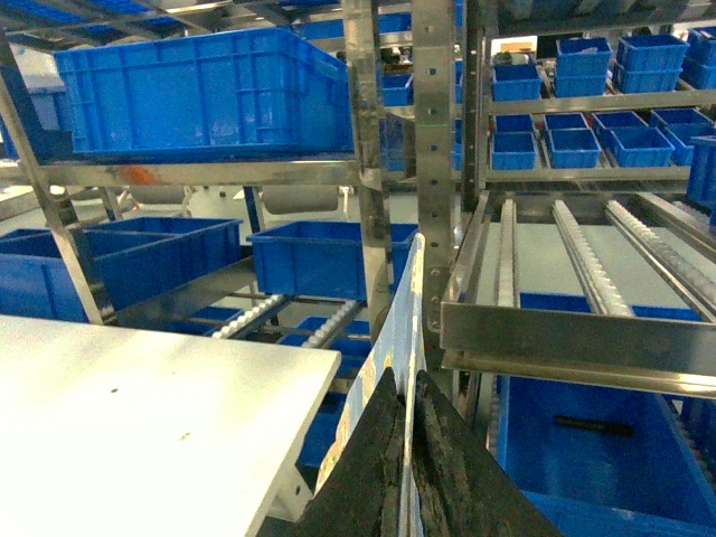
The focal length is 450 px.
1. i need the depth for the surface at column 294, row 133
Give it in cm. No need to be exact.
67 cm.
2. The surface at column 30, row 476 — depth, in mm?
603 mm.
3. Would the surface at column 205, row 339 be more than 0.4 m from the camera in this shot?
Yes.
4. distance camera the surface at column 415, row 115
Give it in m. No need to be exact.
0.60 m.
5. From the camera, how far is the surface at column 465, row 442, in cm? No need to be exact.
7 cm.
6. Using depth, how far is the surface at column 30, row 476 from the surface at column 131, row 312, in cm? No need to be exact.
47 cm.
